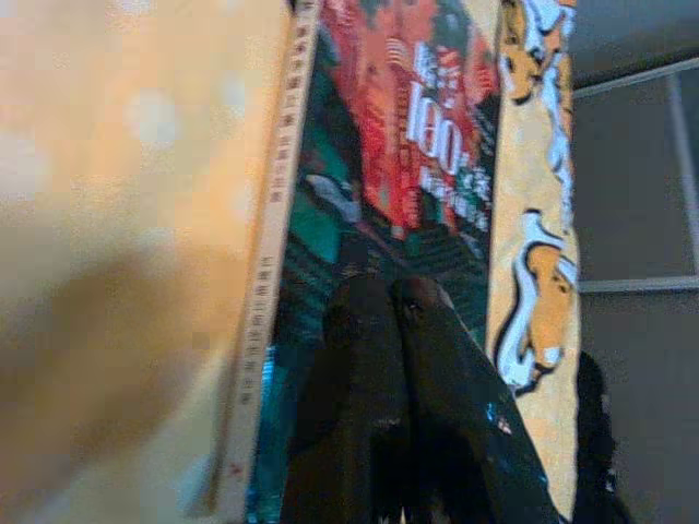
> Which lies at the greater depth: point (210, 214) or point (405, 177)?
Point (405, 177).
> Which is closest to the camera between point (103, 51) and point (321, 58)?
Point (103, 51).
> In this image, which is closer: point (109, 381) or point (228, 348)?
Point (109, 381).
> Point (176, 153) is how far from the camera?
10.8 centimeters.
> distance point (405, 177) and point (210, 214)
8.0 centimeters.
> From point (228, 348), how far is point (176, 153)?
5.1 centimeters.
